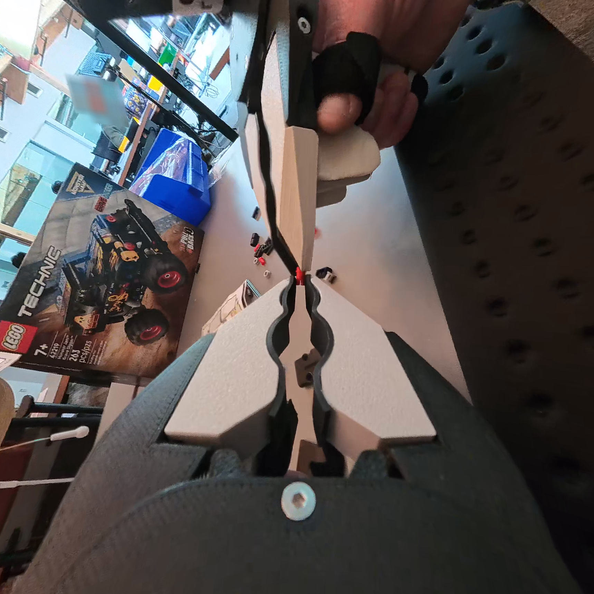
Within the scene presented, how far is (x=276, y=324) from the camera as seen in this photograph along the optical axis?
0.099m

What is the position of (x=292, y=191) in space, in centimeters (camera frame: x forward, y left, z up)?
(13.2, 0.2, 4.9)

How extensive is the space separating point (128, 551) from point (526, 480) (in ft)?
0.427

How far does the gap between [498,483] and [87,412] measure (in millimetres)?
1641

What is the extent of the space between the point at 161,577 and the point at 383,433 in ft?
0.155

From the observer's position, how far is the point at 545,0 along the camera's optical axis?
90.8 cm

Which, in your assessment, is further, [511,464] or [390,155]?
[390,155]

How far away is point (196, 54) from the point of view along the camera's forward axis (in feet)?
14.461

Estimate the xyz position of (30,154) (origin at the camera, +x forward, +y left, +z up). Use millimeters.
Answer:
(5076, 4667, 2489)

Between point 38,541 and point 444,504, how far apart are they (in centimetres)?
159.4

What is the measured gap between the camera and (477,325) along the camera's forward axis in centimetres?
13.1

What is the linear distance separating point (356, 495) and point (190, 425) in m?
0.040

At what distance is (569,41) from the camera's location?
14.9 cm

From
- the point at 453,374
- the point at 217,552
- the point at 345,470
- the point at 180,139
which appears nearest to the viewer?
the point at 217,552

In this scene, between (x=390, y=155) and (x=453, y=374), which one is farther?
(x=390, y=155)

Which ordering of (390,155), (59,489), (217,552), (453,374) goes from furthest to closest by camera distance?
(59,489), (390,155), (453,374), (217,552)

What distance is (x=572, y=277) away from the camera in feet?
0.365

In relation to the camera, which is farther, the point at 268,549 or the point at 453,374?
the point at 453,374

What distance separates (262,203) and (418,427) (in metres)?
0.140

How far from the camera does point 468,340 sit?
135mm

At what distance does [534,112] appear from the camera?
0.146 metres

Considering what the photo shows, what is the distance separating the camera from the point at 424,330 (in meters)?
0.166

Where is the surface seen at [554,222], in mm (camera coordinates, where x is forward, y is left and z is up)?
(123, -115, 33)
